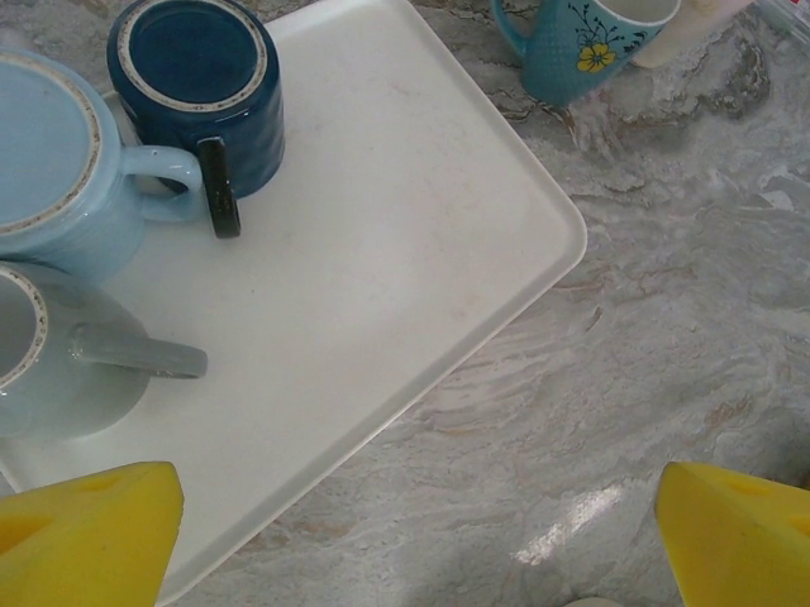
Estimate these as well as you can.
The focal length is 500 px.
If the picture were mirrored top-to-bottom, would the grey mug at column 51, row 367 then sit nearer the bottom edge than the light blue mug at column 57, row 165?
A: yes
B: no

B

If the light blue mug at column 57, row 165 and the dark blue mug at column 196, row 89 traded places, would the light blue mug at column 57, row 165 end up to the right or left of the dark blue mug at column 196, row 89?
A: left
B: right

B

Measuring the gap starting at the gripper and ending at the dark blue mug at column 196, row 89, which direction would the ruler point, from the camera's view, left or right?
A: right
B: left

B

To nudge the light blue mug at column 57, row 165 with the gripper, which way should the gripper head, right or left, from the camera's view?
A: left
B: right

A

